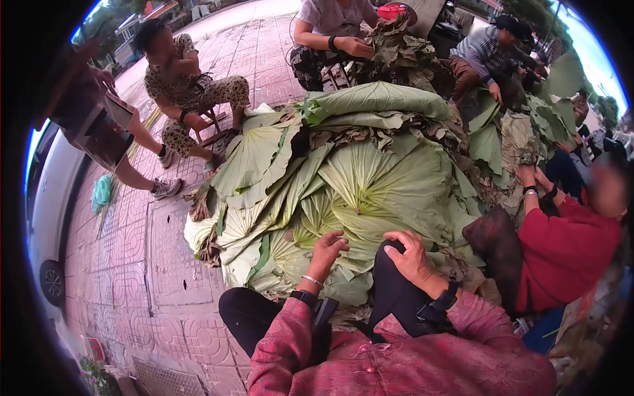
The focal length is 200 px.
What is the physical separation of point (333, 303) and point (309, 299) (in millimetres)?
53

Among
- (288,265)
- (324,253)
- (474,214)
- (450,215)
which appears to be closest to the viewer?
(324,253)

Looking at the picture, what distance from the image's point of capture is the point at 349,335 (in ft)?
1.367

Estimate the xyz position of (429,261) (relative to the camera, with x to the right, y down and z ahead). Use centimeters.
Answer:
(27.9, 17.1, 53.9)

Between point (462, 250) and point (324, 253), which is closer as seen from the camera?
point (324, 253)

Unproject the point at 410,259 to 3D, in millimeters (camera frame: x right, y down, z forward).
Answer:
(143, 107, 361)

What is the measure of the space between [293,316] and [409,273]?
241 mm

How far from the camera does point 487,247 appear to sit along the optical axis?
54.3 cm

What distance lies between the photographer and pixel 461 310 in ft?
0.981

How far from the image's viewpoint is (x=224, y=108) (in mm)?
1263

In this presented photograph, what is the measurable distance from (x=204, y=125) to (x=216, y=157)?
22.6 centimetres

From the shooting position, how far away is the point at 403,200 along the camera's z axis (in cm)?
64.6

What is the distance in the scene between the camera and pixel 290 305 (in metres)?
0.363

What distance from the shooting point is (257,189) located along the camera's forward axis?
74.4 cm

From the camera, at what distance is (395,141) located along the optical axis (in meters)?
0.674

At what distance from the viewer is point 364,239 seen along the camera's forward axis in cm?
59.8

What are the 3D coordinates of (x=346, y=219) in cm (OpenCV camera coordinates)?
(3.4, 4.6, 61.1)

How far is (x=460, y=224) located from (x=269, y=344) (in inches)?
31.91

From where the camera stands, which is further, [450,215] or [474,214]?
[474,214]

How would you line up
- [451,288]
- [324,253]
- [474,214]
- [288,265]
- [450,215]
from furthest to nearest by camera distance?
[474,214], [450,215], [288,265], [324,253], [451,288]

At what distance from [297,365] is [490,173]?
133.1 cm

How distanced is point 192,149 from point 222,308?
86.1 centimetres

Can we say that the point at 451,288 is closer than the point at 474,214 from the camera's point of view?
Yes
